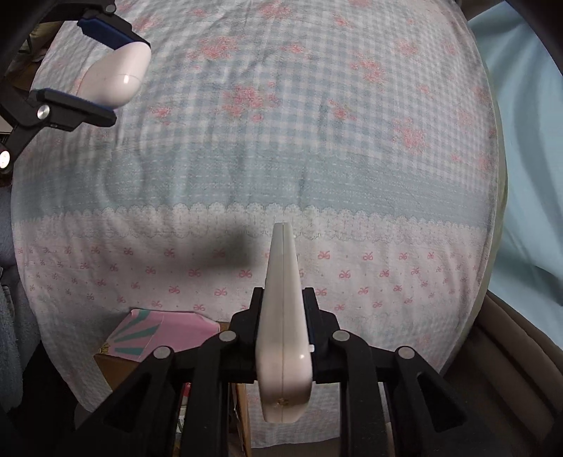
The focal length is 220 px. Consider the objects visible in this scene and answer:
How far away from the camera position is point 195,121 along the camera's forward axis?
228mm

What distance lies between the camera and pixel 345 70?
0.760 feet

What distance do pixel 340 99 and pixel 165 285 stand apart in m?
0.358

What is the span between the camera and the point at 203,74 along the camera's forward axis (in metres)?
0.211

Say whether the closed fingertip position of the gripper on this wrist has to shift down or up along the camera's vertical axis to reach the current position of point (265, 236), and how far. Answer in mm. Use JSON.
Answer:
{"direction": "up", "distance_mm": 43}

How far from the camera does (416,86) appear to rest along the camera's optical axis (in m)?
0.245

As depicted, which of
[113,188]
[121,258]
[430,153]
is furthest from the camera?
[430,153]

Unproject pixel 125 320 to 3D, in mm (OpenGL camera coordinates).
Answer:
(-235, -120, -246)

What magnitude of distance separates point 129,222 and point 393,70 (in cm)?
46.8

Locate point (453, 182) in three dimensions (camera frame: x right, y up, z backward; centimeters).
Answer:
(31.5, 10.7, -29.4)

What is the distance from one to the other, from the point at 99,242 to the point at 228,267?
0.209 m

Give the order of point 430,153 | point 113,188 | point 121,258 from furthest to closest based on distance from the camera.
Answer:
point 430,153, point 121,258, point 113,188

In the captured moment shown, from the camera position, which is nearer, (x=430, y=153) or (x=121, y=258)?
(x=121, y=258)

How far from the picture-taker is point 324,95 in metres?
0.240

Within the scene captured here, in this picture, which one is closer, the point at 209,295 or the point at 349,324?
the point at 209,295

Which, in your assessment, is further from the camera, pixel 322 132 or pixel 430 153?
pixel 430 153

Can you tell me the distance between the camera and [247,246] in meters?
0.276

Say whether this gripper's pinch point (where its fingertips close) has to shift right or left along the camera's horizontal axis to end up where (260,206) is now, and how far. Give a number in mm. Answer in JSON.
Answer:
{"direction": "left", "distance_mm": 28}

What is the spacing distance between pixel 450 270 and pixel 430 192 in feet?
0.563

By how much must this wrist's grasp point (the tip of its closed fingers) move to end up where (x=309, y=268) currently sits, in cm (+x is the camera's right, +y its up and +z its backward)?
(3.6, -0.1, -16.3)

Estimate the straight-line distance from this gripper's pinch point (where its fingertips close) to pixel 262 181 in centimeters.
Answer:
17.3

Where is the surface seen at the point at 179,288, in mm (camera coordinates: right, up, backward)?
(-144, -68, -276)

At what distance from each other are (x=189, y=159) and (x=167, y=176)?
0.120 ft

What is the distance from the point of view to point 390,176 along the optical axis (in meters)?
0.278

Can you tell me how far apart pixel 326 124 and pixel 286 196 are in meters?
0.112

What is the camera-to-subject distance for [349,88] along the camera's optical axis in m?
0.240

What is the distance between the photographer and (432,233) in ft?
1.016
